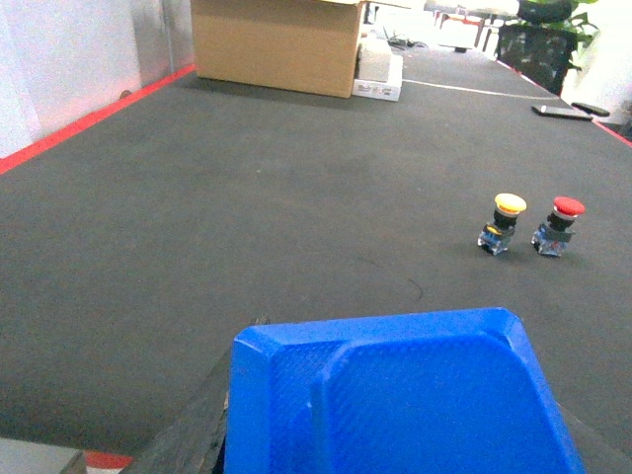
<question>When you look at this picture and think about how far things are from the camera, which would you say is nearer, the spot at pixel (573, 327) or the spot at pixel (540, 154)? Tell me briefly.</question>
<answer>the spot at pixel (573, 327)</answer>
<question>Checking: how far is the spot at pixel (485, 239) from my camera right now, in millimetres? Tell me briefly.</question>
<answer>About 550 millimetres.</answer>
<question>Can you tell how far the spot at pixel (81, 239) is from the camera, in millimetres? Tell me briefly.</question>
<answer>Looks like 499 millimetres.</answer>
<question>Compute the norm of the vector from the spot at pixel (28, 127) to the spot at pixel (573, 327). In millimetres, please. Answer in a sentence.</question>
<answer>That's roughly 907 millimetres.</answer>
